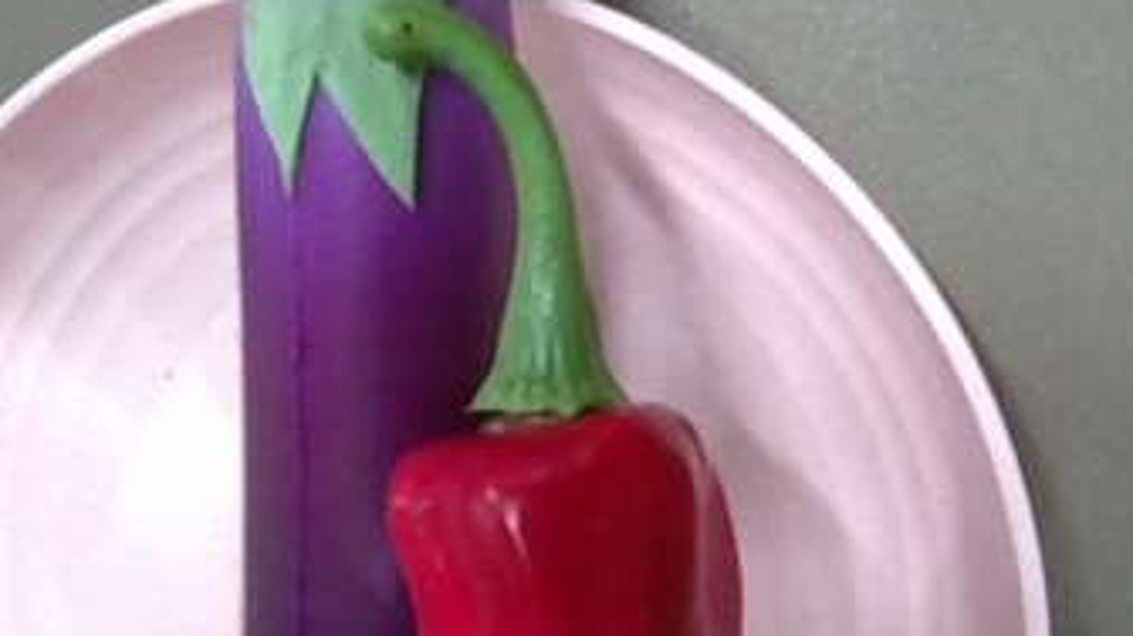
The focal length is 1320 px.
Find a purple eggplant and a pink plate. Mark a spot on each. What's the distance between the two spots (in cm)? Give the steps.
Purple eggplant: at (373, 187), depth ≈ 15.4 cm
Pink plate: at (35, 431), depth ≈ 22.7 cm
Gap in the image plane ≈ 8.1 cm
Depth gap = 22.7 - 15.4 = 7.3 cm
Straight-line distance = √(gap in the image plane² + depth gap²) = √(8.1² + 7.3²) = 10.9 cm
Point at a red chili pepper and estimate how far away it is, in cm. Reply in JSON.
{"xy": [559, 536], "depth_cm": 13.9}
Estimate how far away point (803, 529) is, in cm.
20.0
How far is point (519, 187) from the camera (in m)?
0.156
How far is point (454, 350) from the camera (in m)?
0.159
